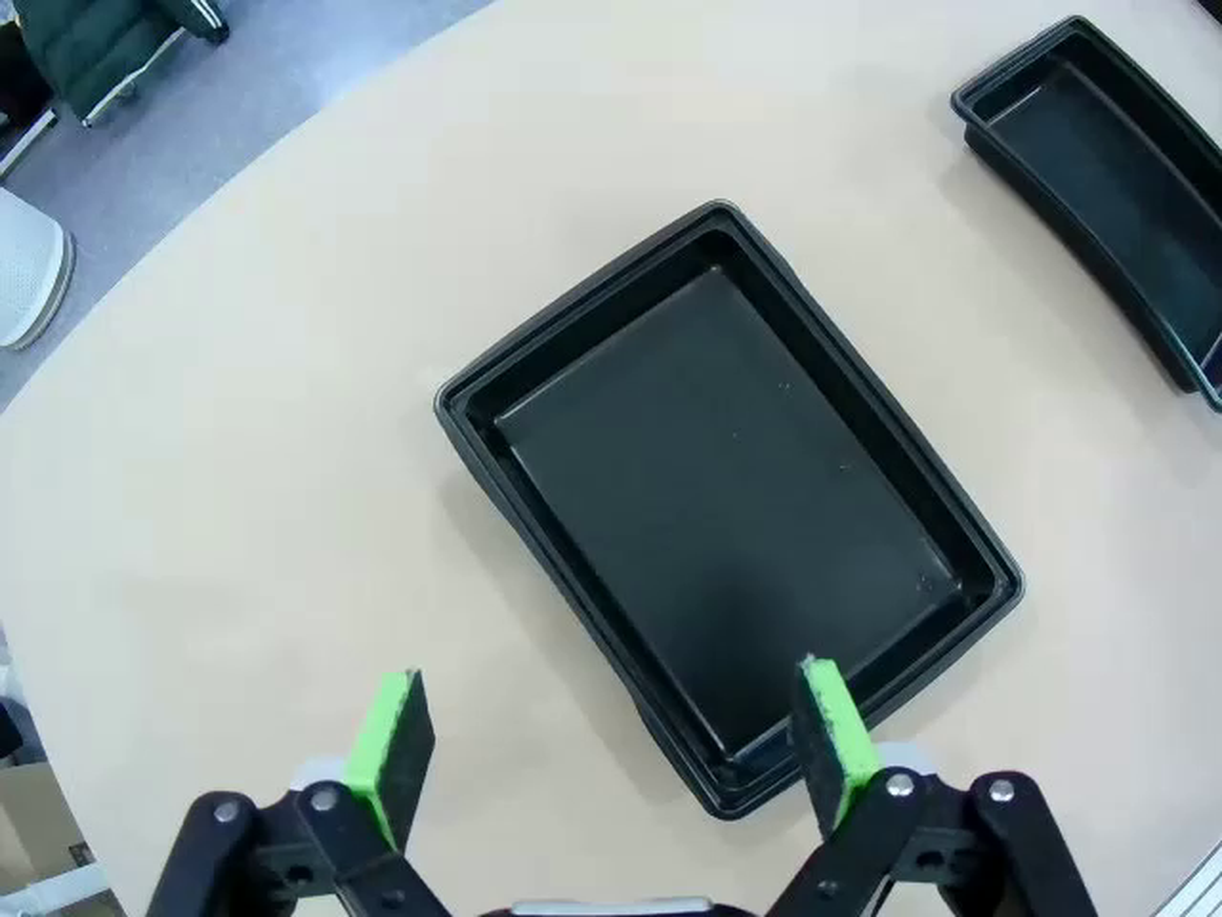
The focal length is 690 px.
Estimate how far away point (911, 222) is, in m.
0.275
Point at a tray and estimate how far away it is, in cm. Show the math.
Position in the image: (718, 486)
Endpoints: (576, 612), (885, 391)
Size in the image = sqrt((885 - 576)^2 + (612 - 391)^2) = 380 px
True size ≈ 13.4 cm
Distance = focal length * true size / size in the image = 690 * 13.4 / 380 = 24.3 cm
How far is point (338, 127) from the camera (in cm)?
31.9
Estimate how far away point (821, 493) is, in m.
0.257
